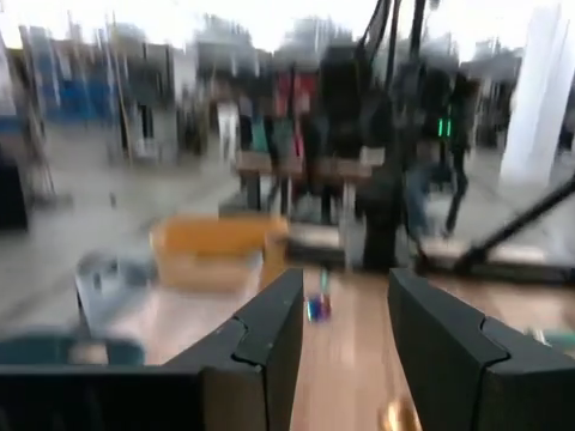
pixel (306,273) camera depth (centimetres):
67.3
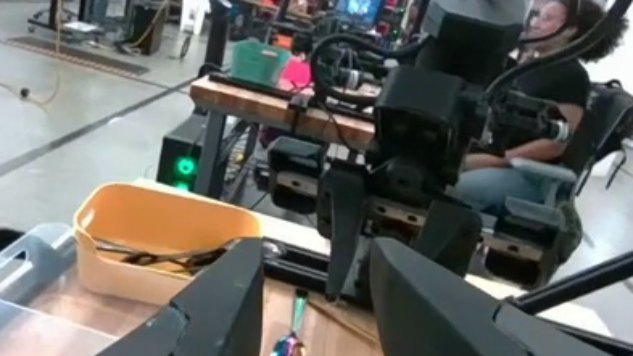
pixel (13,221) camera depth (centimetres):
219.1
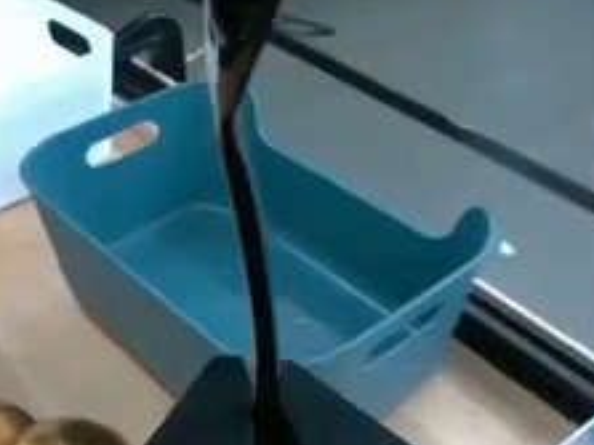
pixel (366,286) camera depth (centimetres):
45.1
